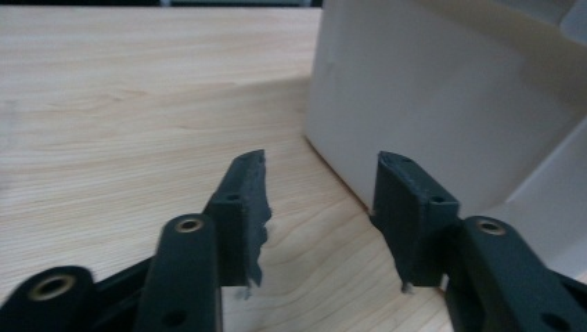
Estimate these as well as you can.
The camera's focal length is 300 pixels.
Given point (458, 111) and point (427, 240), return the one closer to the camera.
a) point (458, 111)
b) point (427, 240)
b

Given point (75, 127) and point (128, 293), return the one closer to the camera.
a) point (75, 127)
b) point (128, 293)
b

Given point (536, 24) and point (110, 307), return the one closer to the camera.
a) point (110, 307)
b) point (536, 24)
a

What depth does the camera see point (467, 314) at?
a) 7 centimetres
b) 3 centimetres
a

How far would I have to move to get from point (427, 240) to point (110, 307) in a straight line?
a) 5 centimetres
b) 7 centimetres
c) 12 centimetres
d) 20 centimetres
b

